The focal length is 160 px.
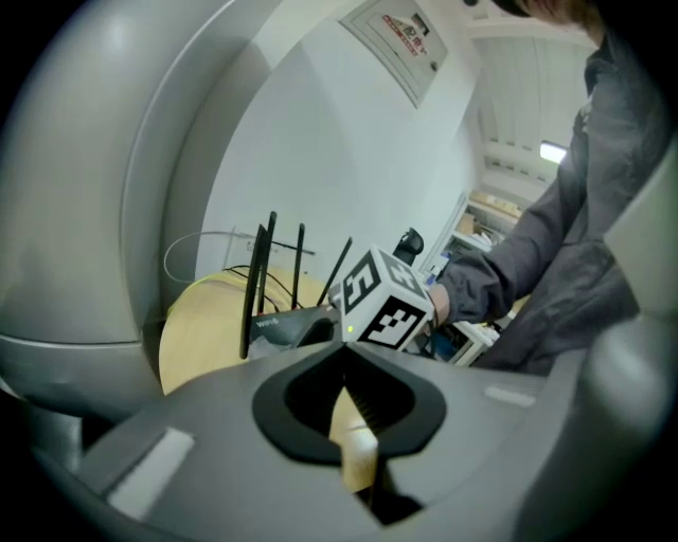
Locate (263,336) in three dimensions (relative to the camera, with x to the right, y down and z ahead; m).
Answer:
(-0.123, 0.106, 0.227)

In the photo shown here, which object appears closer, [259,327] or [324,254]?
[259,327]

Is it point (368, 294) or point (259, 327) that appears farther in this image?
point (259, 327)

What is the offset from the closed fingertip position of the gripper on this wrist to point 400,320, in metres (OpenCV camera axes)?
(0.043, -0.009, 0.020)

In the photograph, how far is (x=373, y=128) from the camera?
0.477 metres

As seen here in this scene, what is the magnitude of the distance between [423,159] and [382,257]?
86.0 cm

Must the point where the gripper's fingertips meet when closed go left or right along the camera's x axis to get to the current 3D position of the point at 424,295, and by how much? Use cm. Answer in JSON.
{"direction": "right", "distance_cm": 7.0}

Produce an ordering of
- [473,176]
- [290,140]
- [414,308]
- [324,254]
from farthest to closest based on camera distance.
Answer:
[473,176]
[324,254]
[290,140]
[414,308]

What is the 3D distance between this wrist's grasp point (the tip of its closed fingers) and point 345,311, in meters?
0.041

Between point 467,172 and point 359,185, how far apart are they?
5.125 feet

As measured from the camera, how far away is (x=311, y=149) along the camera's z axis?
42.6 centimetres

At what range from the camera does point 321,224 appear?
0.579 metres

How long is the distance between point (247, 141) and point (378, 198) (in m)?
0.536

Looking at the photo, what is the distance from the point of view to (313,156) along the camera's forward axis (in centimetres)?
43.8

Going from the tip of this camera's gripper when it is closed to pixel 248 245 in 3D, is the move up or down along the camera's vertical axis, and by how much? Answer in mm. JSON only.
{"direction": "up", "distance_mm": 131}

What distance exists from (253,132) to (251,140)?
2.2 centimetres

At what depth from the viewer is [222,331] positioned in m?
0.232

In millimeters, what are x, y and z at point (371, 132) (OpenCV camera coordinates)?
(110, -509, 483)

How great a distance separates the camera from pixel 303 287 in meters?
0.522

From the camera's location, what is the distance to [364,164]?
1.782ft

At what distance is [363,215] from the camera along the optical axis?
26.08 inches

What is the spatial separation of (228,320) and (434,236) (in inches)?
69.56

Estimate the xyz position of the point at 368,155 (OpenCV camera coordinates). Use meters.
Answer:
(0.101, -0.435, 0.528)

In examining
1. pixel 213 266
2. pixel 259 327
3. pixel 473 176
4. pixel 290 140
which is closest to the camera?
pixel 259 327

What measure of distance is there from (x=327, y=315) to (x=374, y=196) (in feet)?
1.950

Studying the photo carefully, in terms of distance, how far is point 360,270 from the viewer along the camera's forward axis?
0.161 m

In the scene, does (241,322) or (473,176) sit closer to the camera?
(241,322)
